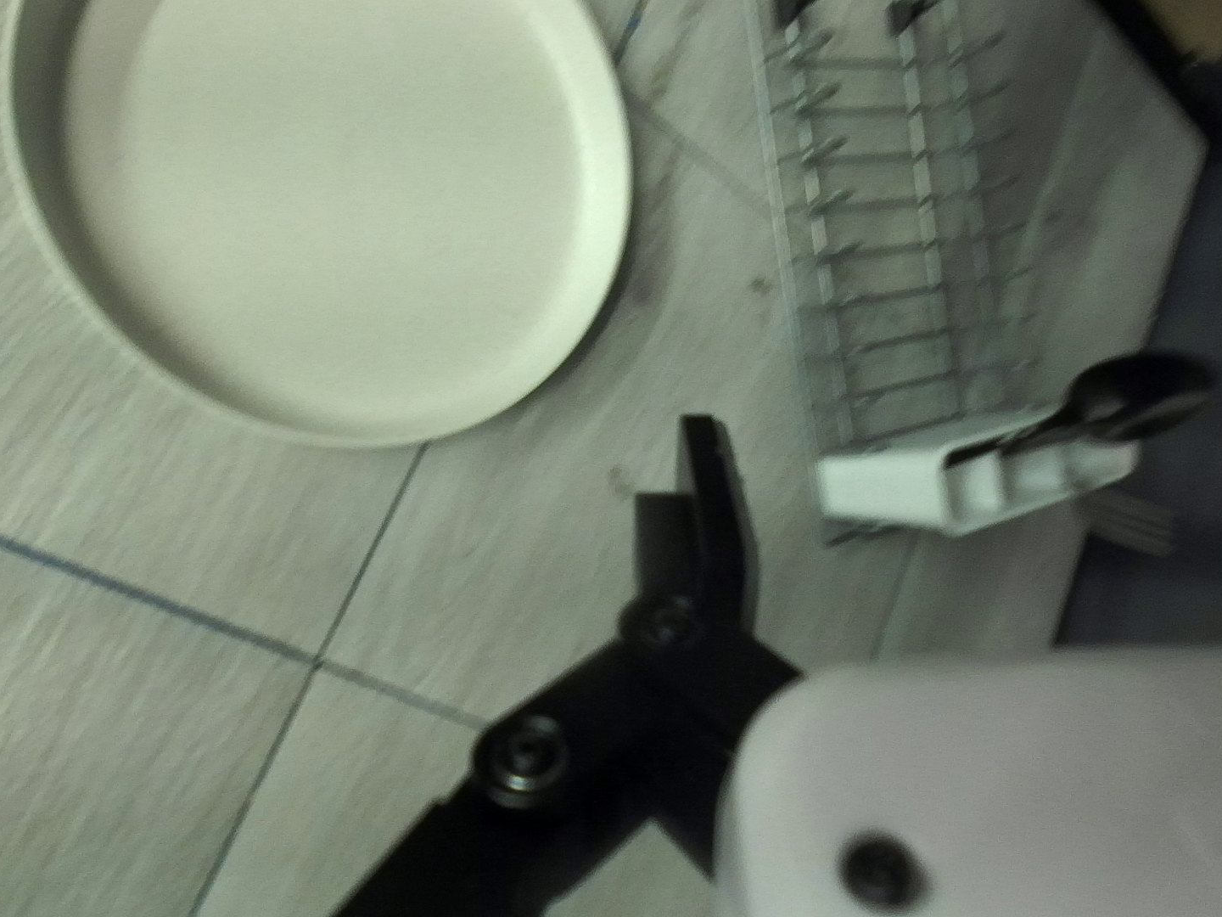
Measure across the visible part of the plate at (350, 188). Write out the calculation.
Physical size ≈ 23.8 cm
Edge pixels: (42, 223), (628, 223)
Size in pixels = 628 − 42 = 586 px
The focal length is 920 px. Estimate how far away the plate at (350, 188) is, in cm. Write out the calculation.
Depth = focal length × physical size / size in pixels = 920 × 23.8 / 586 = 37.4 cm
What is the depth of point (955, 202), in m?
0.58
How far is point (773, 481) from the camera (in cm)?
51.0
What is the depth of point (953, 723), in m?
0.08
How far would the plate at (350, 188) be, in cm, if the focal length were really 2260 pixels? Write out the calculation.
Depth = focal length × physical size / size in pixels = 2260 × 23.8 / 586 = 91.8 cm
